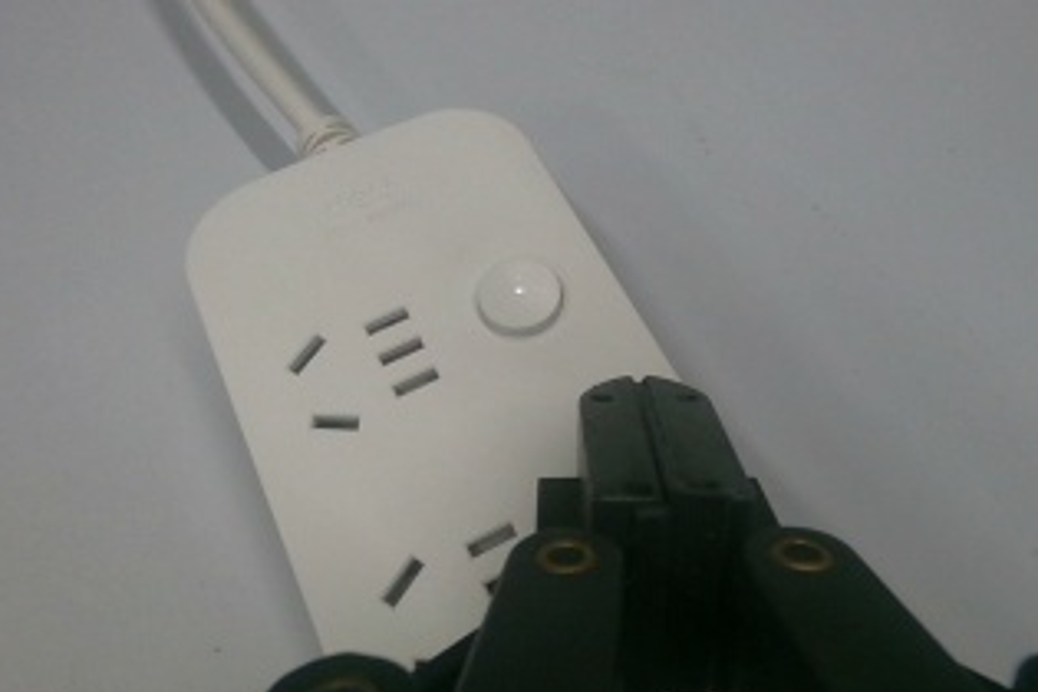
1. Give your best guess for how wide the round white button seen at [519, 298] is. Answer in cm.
1.5 centimeters
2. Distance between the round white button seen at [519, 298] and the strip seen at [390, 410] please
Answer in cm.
2.8 centimeters
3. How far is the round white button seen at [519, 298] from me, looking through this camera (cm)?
12.2 centimeters
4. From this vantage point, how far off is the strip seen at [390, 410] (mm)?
116 millimeters
